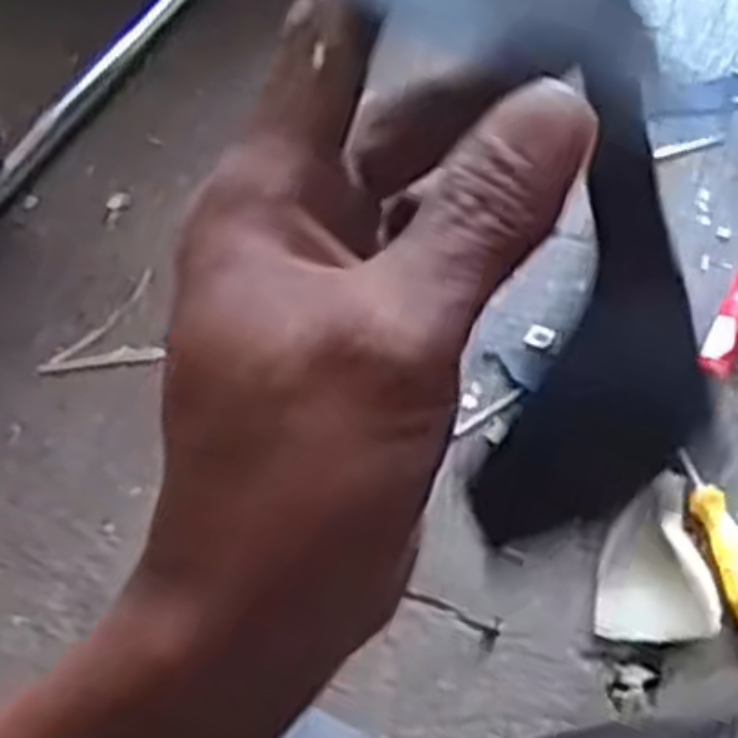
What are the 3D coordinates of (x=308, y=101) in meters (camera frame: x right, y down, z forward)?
(-0.013, -0.056, 0.259)

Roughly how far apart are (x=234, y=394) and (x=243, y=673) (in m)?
0.055

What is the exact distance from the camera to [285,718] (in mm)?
284

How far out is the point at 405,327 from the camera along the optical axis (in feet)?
0.771

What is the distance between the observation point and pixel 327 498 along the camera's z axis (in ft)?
0.798

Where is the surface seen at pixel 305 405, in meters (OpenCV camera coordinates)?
(-0.011, 0.006, 0.238)

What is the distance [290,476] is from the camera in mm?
241

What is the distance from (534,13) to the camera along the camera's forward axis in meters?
0.261

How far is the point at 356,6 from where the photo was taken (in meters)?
0.259

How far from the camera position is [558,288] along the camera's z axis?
777 millimetres

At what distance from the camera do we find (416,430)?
243 millimetres

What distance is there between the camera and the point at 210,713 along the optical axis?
0.261 metres

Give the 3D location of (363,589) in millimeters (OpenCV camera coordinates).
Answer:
(0, 44, 267)
